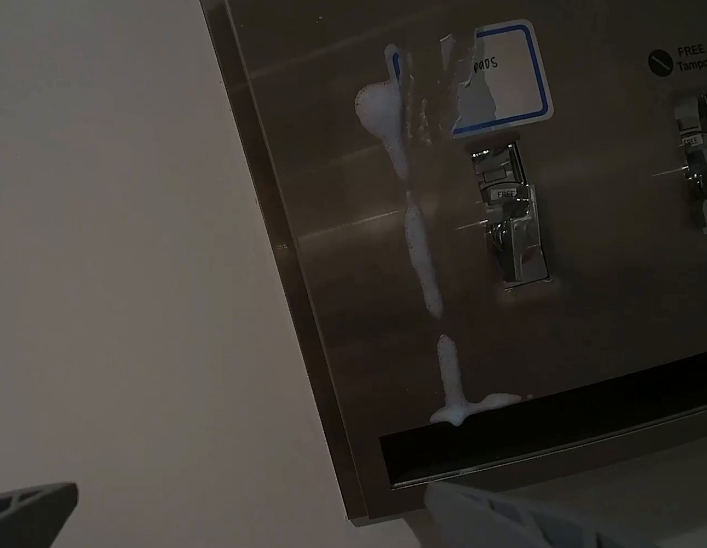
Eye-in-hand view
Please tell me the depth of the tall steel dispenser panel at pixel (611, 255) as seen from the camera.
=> 0.329 m
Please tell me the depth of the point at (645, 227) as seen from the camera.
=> 0.329 m
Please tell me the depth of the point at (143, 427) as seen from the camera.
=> 0.374 m
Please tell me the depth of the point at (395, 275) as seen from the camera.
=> 0.326 m
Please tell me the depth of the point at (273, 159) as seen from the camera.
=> 0.324 m
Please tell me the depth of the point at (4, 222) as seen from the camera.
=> 0.370 m
